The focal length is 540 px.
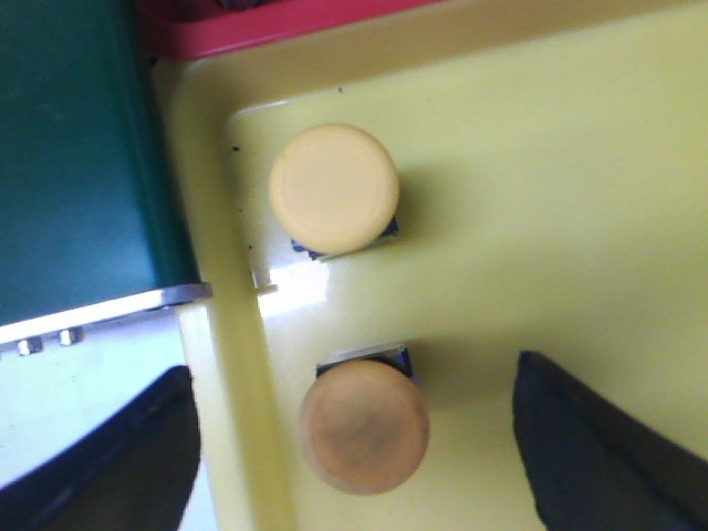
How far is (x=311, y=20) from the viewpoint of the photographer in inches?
8.30

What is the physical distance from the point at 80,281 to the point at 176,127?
0.071m

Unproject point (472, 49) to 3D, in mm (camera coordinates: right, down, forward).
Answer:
(52, -87, 235)

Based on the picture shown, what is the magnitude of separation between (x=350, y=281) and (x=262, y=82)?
92mm

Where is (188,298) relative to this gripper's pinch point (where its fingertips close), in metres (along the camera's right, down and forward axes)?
(-0.054, -0.018, 0.056)

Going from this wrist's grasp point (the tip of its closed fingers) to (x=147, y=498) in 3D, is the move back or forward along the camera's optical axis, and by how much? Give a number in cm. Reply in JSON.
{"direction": "back", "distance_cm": 2.9}

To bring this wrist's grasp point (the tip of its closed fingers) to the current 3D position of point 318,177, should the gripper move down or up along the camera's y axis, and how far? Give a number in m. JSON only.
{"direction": "up", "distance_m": 0.054}

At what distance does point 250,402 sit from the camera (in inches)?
8.60

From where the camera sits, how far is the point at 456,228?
23.4 cm

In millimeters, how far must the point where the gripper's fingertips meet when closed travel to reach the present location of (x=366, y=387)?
41

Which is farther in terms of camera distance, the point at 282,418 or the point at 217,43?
the point at 282,418

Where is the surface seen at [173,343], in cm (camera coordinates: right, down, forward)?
(-7.8, 4.0, 23.9)

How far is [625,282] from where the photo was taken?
0.229m

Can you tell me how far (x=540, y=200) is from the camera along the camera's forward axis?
0.764 feet

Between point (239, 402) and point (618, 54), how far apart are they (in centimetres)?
21.4

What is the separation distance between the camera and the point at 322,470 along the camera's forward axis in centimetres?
15.7

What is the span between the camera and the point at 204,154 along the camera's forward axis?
225mm

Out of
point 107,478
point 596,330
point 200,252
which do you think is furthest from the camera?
point 596,330

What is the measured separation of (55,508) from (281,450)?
0.172m

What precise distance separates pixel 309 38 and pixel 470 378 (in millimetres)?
153

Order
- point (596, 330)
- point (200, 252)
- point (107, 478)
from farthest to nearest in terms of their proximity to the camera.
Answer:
point (596, 330) > point (200, 252) > point (107, 478)

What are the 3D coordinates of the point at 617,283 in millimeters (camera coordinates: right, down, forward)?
(111, 13, 229)

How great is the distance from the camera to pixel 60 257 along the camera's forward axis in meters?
0.171

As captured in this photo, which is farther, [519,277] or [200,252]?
[519,277]

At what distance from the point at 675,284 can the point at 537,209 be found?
0.064m

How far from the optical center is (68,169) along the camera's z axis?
0.568 ft
